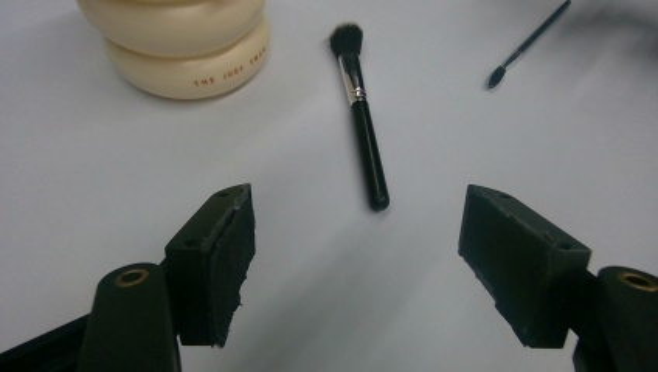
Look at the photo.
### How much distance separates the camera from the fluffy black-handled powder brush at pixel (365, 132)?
roughly 209 mm

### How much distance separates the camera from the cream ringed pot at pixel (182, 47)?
roughly 175 mm

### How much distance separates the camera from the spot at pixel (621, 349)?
roughly 52 mm

